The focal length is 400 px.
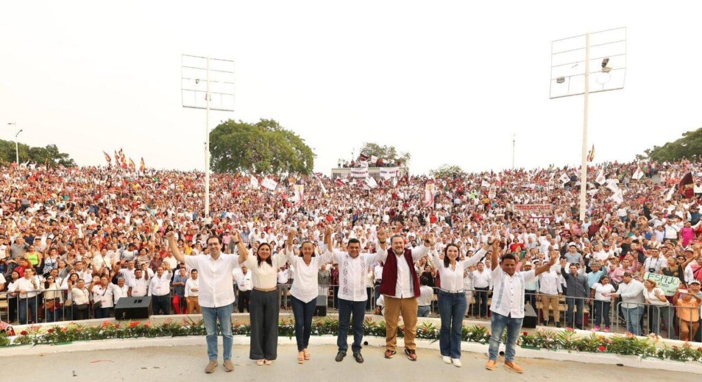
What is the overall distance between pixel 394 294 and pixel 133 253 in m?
7.49

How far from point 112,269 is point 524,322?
822 cm

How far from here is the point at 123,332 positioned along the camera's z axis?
601cm

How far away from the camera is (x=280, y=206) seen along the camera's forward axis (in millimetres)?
23031

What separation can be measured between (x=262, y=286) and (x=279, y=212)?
56.2 feet

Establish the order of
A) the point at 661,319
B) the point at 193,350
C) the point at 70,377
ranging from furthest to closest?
1. the point at 661,319
2. the point at 193,350
3. the point at 70,377

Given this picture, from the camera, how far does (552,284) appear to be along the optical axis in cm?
803

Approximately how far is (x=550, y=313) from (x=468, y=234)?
496cm

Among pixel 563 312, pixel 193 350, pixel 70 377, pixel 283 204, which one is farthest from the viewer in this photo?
pixel 283 204

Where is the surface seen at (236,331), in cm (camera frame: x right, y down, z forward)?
(-180, 222, 623)

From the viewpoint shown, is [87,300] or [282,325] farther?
[87,300]

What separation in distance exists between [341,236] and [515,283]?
32.4 feet

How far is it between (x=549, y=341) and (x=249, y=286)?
5.44 m

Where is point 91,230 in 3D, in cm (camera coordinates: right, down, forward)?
(-890, 136, 1355)

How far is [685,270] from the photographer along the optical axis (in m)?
7.55

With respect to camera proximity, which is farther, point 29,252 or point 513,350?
point 29,252

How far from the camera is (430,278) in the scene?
357 inches

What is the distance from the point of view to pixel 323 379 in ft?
15.7

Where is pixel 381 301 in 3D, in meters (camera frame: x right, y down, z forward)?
(0.57, 2.07, 7.41)

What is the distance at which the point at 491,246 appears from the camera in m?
5.05

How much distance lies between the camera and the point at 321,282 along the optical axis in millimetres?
9805

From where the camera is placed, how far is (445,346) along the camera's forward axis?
5344 millimetres

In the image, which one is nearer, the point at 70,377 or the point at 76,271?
the point at 70,377
